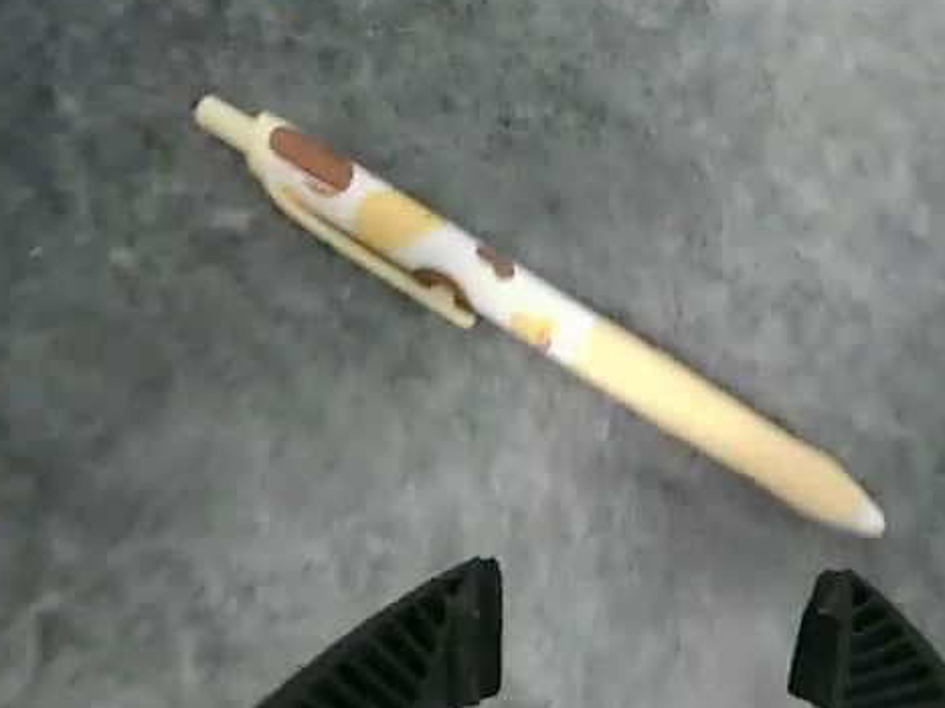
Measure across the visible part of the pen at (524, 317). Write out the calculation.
Actual size ≈ 15.6 cm
Edge pixels: (192, 112), (878, 535)
Apparent size = √((878 - 192)² + (535 - 112)²) = 806 px
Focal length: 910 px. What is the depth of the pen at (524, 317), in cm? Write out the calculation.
Distance = focal length × actual size / apparent size = 910 × 15.6 / 806 = 17.6 cm
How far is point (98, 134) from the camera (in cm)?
17.1
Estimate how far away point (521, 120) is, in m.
0.178
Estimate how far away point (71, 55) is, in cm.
17.1
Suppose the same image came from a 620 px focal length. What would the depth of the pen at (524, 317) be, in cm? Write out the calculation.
Distance = focal length × actual size / apparent size = 620 × 15.6 / 806 = 12.0 cm
